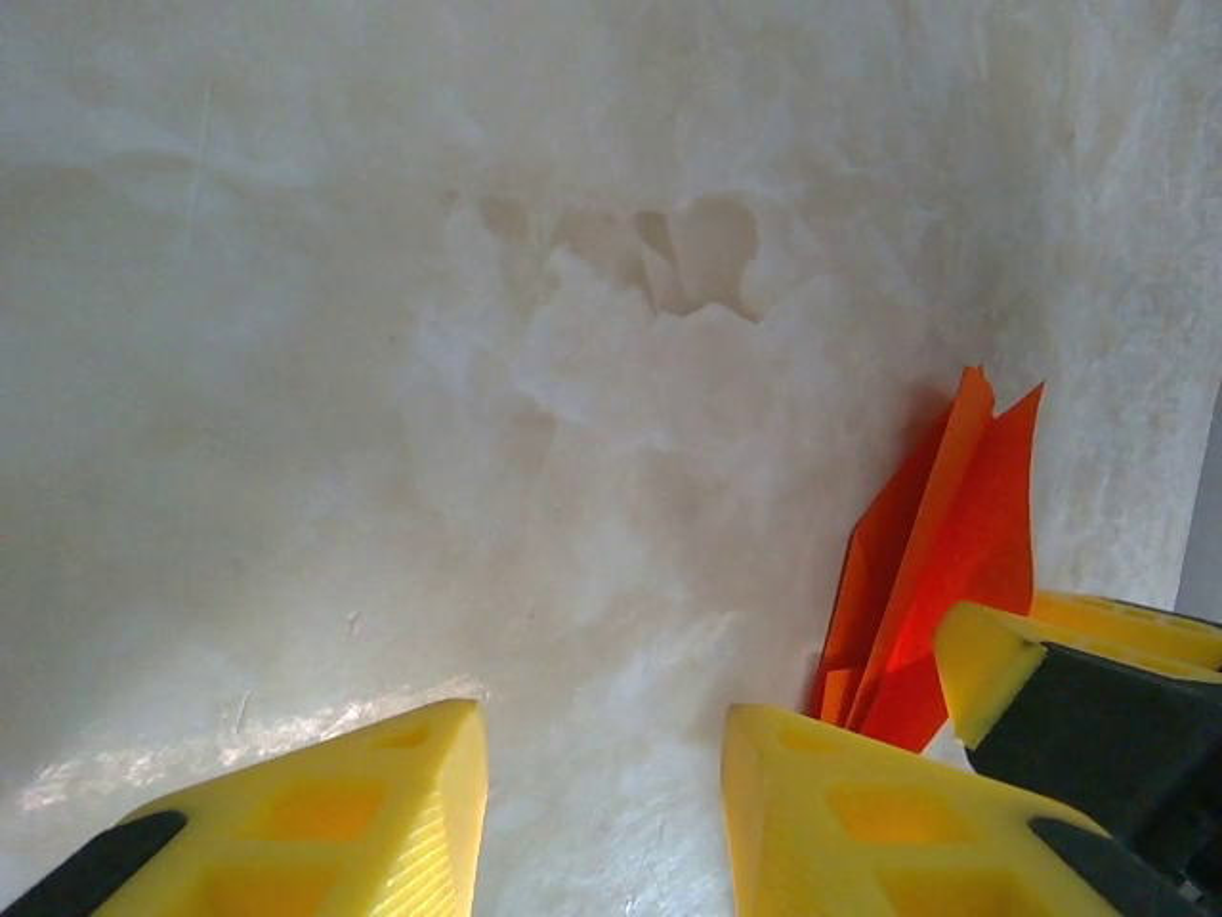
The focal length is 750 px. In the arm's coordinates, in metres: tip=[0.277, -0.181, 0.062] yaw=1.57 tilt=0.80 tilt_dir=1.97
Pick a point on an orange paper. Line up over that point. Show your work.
Orange paper: pixel (946, 553)
Where the gripper would land: (405, 626)
Gap right in the image ~ 0.190 m
Gap up in the image ~ -0.021 m (measured parallel to the ground, though from here the point appears above the landing spot)
Image right, in the arm's axes = (cos(yaw), sin(yaw)) = (cos(1.57), sin(1.57)) = (0.001, 1.000)
Image up, in the arm's axes = (-sin(yaw), cos(yaw)) = (-1.000, 0.001)
Move = gap right * image right + gap up * image up = 0.190 * (0.001, 1.000) + (-0.021) * (-1.000, 0.001) = (0.021, 0.190) m
Target = tip + move = (0.277, -0.181) + (0.021, 0.190) = (0.298, 0.009) m
Distance to move = sqrt(0.021**2 + 0.190**2) = 0.191 m
Lined up before moving (within 0.02 m)? 0.191 >= 0.02, so no
